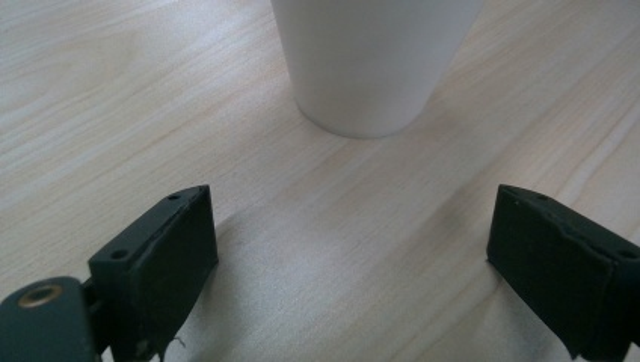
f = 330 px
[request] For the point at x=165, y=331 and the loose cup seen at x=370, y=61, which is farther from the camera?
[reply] the loose cup seen at x=370, y=61
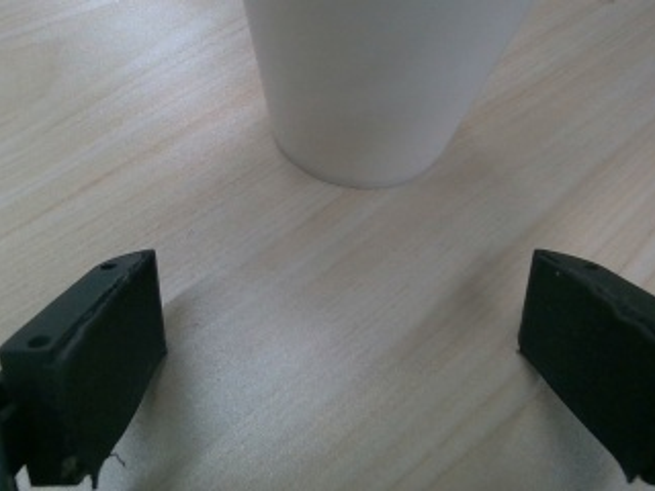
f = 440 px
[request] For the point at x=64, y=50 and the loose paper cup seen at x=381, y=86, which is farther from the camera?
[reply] the point at x=64, y=50
